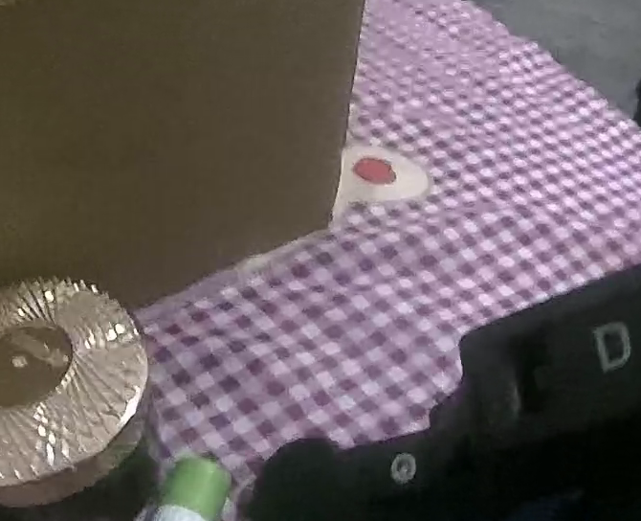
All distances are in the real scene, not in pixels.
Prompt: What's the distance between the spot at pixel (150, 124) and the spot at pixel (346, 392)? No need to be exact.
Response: 92 millimeters

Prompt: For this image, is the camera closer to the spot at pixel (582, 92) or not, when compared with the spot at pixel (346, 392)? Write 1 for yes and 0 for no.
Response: 0

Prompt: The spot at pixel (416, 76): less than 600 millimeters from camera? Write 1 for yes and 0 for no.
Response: 1

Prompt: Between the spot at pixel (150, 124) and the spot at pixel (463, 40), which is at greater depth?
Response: the spot at pixel (463, 40)

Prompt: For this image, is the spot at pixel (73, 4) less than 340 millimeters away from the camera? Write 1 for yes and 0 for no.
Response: 1

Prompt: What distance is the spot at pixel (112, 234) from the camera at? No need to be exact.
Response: 191 millimeters

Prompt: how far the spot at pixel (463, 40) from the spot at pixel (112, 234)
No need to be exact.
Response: 249 millimeters

